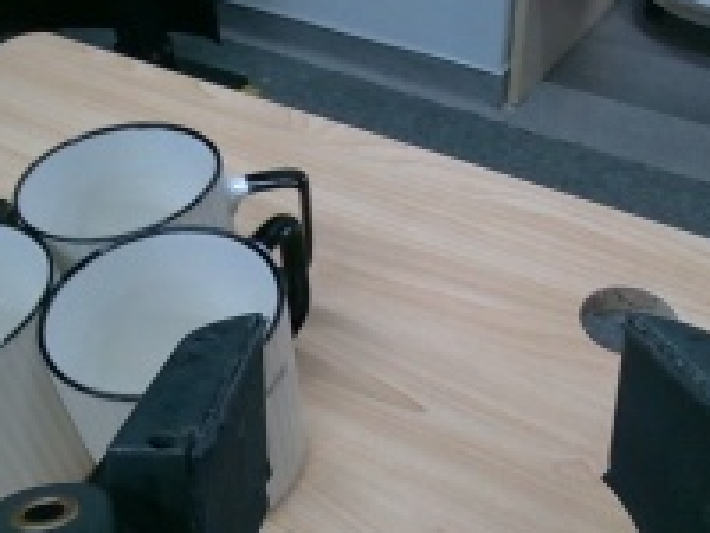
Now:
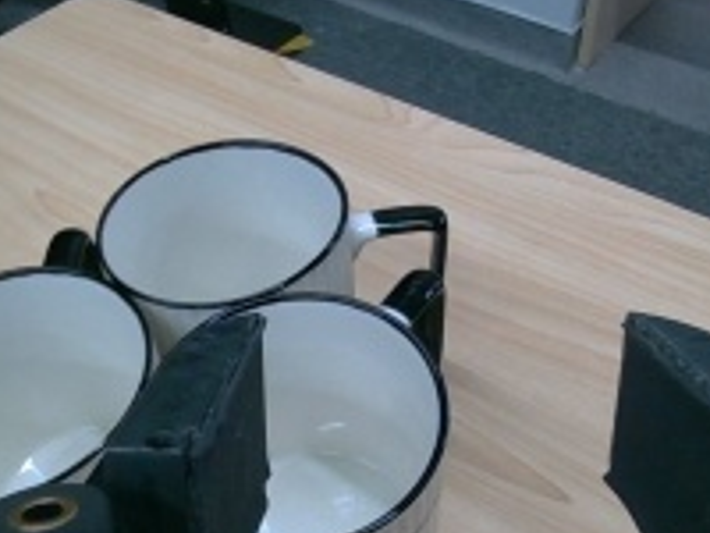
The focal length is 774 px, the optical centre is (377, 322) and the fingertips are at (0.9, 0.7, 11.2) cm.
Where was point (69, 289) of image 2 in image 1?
out of view
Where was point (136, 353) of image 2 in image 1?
[40, 276]
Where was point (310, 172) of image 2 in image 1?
[193, 144]
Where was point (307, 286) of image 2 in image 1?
[184, 222]
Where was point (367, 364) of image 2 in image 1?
[233, 281]
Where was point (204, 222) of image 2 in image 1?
[106, 186]
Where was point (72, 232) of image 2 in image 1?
out of view
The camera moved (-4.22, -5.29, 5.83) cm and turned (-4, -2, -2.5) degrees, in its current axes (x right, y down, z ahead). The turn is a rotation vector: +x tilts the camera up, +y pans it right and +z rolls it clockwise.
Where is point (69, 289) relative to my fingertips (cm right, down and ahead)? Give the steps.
Match in image 1: out of view, so can't triangulate
Depth by eye ≈ 25.5 cm
Right of the camera = (x − centre x) × depth ÷ focal length = (69 − 377) × 25.5 ÷ 774 = -10.1 cm
Down from the camera = (y − centre y) × depth ÷ focal length = (289 − 322) × 25.5 ÷ 774 = -1.1 cm
Offset = (right, down, depth) − fingertips = (-10.1, -1.1, 25.5) − (0.9, 0.7, 11.2) = (-11.0, -1.8, 14.3) cm
Is that point where the fingertips would close? no
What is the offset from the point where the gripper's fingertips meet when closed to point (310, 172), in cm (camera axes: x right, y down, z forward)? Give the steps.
Match in image 1: (193, 144)
Lens distortion: small
Corrected for the turn = (193, 144) rotated by (4, 2, 2.5) degrees = (227, 80)
Disparity in y = 80 − 172 = -92 px
Pixels from centre = 80 − 322 = -242 px
Depth = (focal length × move down − pixels from centre × move ahead) ÷ disparity = (774 × (-5.29) − (-242) × 5.83) ÷ (-92) = (-4094.46 − (-1410.86)) ÷ (-92) = -2683.6 ÷ (-92) = 29.2 cm
Right of the camera = (x − centre x) × depth ÷ focal length = (310 − 377) × 29.2 ÷ 774 = -2.5 cm
Down from the camera = (y − centre y) × depth ÷ focal length = (172 − 322) × 29.2 ÷ 774 = -5.7 cm
Offset = (right, down, depth) − fingertips = (-2.5, -5.7, 29.2) − (0.9, 0.7, 11.2) = (-3.4, -6.4, 18.0) cm
Is that point where the fingertips would close? no
